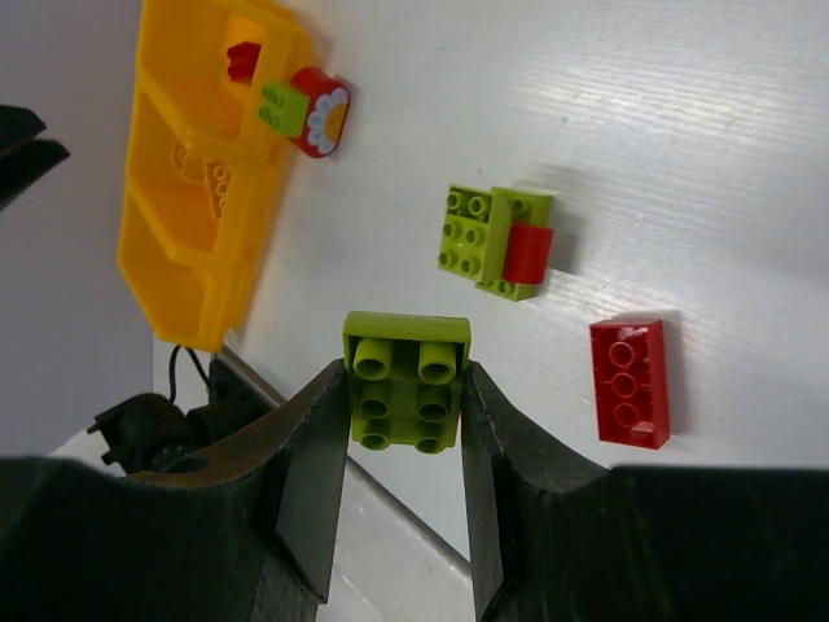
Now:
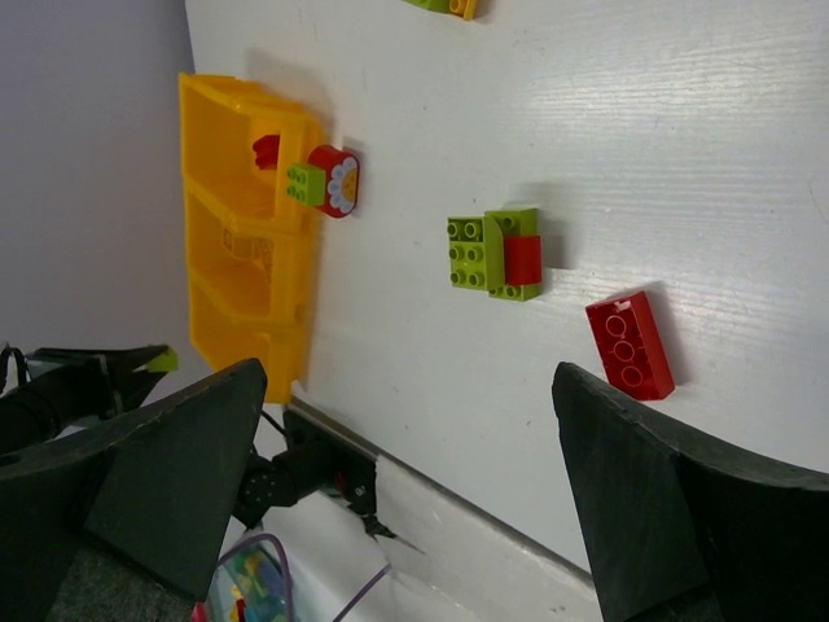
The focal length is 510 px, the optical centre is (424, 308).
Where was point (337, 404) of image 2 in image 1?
[273, 365]
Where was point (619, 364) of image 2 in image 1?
[614, 398]
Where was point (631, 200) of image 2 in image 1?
[672, 211]
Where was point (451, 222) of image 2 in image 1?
[453, 191]
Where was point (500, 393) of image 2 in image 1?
hidden
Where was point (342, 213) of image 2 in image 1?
[320, 153]
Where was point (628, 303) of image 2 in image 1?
[642, 332]
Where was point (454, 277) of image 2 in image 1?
[442, 258]
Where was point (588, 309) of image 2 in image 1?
[593, 327]
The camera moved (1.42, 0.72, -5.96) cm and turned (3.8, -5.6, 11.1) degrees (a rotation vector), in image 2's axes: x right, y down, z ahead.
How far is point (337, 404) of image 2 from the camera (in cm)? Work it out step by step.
In image 1: (273, 365)
Lens distortion: small
Without the rotation = (273, 365) rotated by (-3.8, 5.6, -11.1) degrees = (341, 421)
Parallax in y = 421 - 404 = 17 px
Pixels from centre = 421 - 308 = 113 px
Depth = (focal length × move down - pixels from centre × move ahead) / parallax = (510 × 0.72 - 113 × (-5.96)) / 17 = (367.2 - (-673.48)) / 17 = 1040.68 / 17 = 61.2 cm
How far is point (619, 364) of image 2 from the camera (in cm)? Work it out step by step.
In image 1: (614, 398)
Lens distortion: small
Without the rotation = (614, 398) rotated by (-3.8, 5.6, -11.1) degrees = (694, 392)
Parallax in x = 694 - 619 = 75 px
Pixels from centre = 694 - 424 = 270 px
Depth = (focal length × move right - pixels from centre × move ahead) / parallax = (510 × 1.42 - 270 × (-5.96)) / 75 = (724.2 - (-1609.2)) / 75 = 2333.4 / 75 = 31.1 cm
